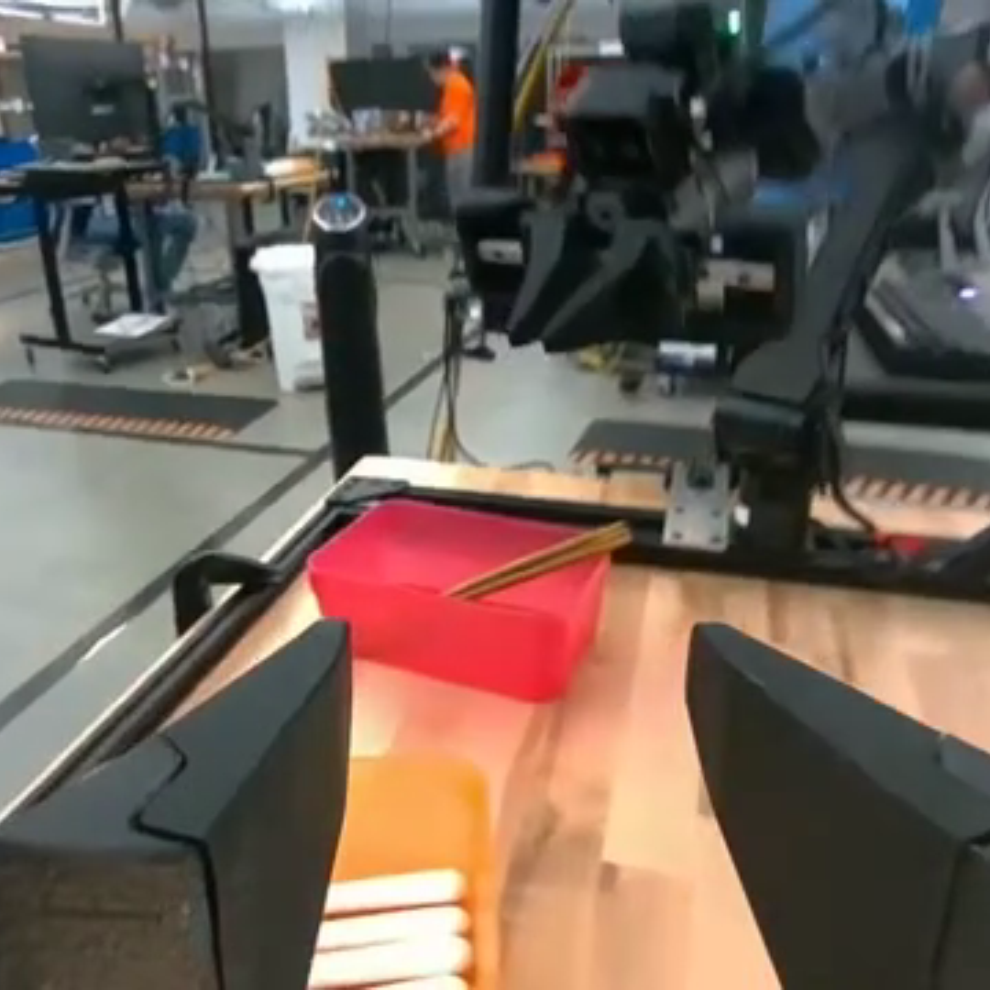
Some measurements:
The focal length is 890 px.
**Question:** In gripper coordinates, how is the orange bin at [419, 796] offset from the fingertips? Answer in inches.
**Answer:** 1 inch to the left, 8 inches down and 10 inches forward.

